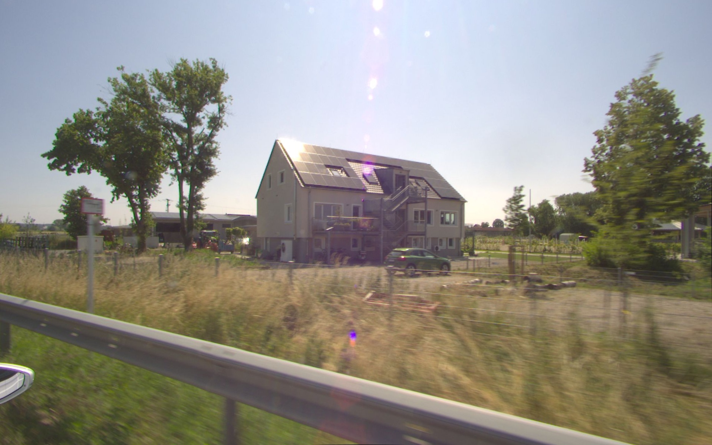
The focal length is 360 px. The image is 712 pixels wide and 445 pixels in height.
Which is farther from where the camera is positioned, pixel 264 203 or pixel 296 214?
pixel 264 203

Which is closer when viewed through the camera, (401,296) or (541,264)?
(401,296)

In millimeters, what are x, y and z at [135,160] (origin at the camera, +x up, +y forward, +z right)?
(6710, 36739, -22277)

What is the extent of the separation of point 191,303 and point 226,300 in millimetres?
675

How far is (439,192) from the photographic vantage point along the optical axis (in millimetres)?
38311

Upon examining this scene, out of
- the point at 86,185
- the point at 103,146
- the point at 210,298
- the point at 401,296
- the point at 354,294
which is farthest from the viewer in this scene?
the point at 86,185

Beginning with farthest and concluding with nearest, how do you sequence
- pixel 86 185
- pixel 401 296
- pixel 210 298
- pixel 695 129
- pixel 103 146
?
1. pixel 86 185
2. pixel 103 146
3. pixel 695 129
4. pixel 401 296
5. pixel 210 298

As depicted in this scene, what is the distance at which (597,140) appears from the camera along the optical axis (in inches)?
1299

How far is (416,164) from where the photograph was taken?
138 feet

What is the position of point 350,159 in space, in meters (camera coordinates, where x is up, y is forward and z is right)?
(6.70, 36.23, -0.55)

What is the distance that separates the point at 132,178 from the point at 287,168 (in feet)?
65.3

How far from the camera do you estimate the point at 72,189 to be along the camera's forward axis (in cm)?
5431

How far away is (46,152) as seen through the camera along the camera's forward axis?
101 feet

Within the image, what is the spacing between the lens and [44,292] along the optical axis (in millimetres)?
7772

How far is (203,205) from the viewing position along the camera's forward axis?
35.4 meters

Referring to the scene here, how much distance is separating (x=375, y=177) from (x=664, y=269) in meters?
23.9

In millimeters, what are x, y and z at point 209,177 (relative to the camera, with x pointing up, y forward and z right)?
(4682, 34475, -13925)

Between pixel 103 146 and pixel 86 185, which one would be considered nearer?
pixel 103 146

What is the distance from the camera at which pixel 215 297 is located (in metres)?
6.46

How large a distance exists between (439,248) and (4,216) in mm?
47767

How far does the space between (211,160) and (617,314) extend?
32.7m

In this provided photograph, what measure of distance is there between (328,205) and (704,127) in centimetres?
3047

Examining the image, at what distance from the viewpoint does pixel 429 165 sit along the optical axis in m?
44.0
